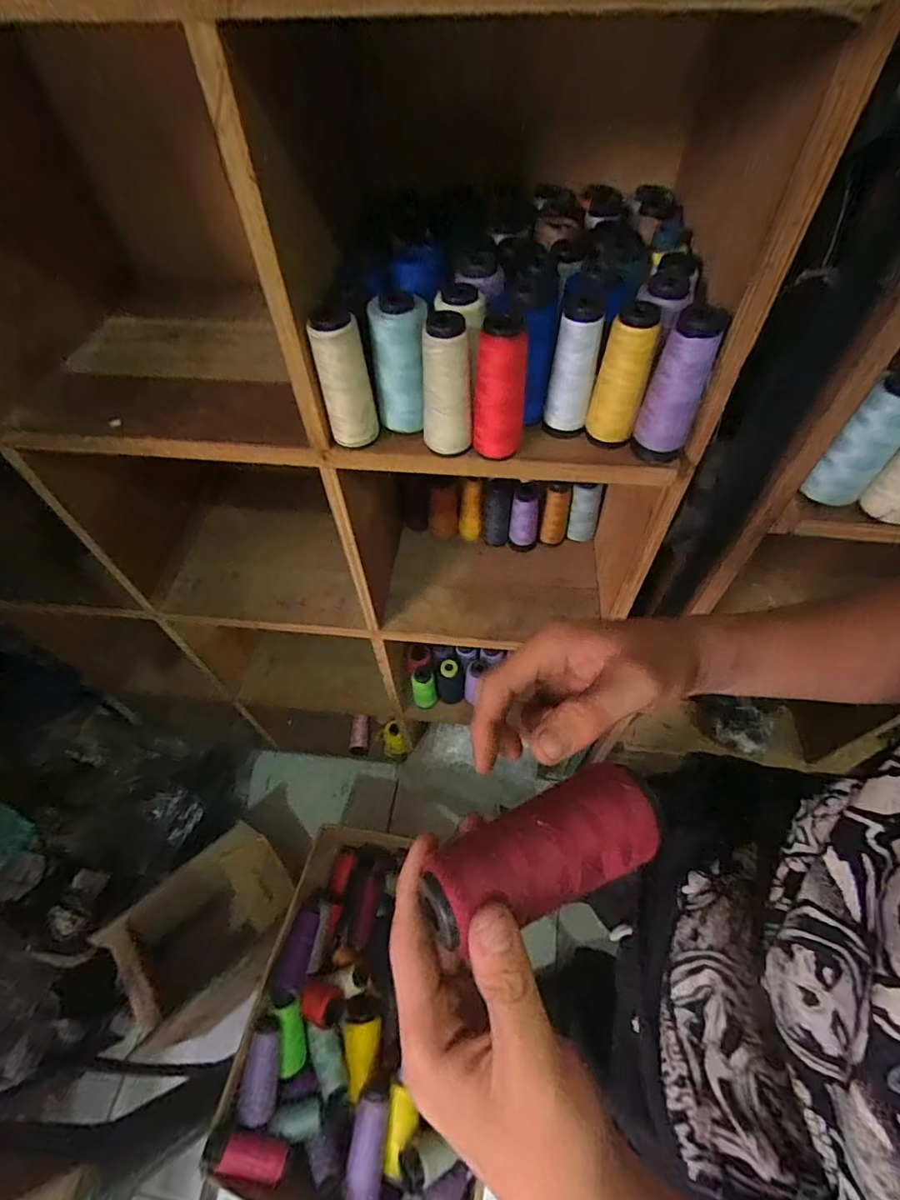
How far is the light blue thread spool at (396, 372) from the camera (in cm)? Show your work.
Opposite edges: (397, 292), (393, 432)
Real span ≈ 12.1 cm
Span in the image = √((397 - 393)² + (432 - 292)²) = 140 px
Focal length ≈ 500 px
Depth = focal length × real span / span in the image = 500 × 12.1 / 140 = 43.2 cm
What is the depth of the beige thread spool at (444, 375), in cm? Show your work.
Opposite edges: (445, 311), (448, 456)
Real span ≈ 12.0 cm
Span in the image = √((448 - 445)² + (456 - 311)²) = 145 px
Depth = focal length × real span / span in the image = 500 × 12.0 / 145 = 41.4 cm
